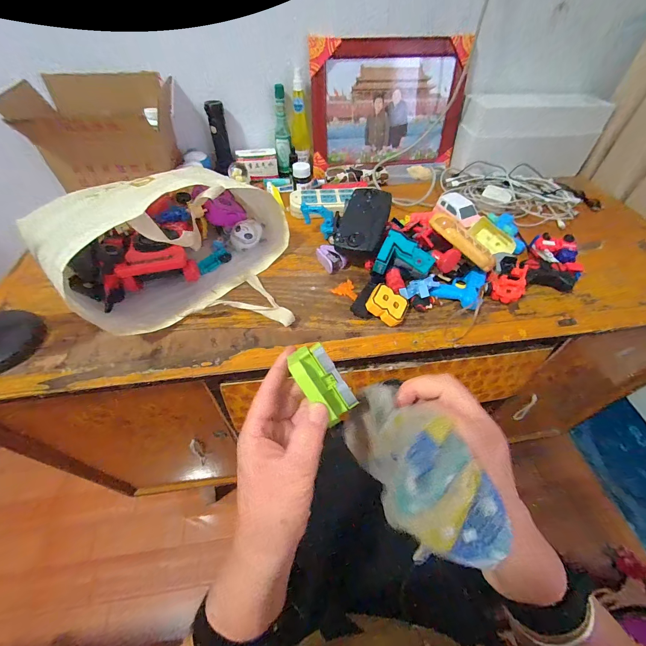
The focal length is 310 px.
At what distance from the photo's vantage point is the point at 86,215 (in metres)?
0.403

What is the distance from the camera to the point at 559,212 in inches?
29.10

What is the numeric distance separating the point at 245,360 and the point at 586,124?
1.030m

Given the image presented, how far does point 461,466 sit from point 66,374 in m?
0.520

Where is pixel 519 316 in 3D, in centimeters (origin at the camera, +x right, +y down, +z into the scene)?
(32.6, -1.0, 51.0)

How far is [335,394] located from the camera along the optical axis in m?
0.248

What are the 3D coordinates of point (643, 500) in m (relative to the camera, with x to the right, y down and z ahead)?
(1.055, 0.583, 1.012)

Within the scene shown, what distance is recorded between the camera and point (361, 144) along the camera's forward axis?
0.782 meters

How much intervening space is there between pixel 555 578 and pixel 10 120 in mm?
939

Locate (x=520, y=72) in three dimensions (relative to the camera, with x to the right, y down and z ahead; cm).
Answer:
(49.8, -63.4, 77.7)

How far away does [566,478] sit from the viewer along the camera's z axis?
120.7cm

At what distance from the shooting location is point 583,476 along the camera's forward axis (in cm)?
116.5

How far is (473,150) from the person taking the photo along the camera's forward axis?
2.545 feet

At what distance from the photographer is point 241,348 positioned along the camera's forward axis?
0.461 m

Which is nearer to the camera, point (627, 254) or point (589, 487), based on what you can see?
point (627, 254)

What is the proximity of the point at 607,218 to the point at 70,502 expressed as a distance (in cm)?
180.3

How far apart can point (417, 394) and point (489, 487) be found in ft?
0.244

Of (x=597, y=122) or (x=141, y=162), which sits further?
(x=597, y=122)

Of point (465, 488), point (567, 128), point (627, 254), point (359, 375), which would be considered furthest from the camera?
point (567, 128)

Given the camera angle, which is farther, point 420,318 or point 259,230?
point 259,230

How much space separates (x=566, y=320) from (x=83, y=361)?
766mm

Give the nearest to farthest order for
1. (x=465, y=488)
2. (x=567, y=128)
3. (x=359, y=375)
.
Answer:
(x=465, y=488), (x=359, y=375), (x=567, y=128)

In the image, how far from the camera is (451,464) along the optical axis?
0.187 m
